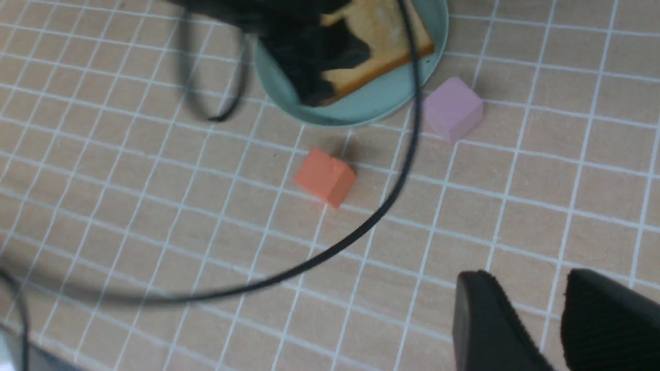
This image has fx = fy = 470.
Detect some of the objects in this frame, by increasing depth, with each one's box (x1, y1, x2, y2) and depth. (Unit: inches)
- purple block: [423, 77, 484, 145]; 14.8 in
- orange block: [294, 148, 356, 208]; 15.5 in
- bread slice: [322, 0, 435, 106]; 16.0 in
- teal plate: [255, 0, 449, 128]; 17.1 in

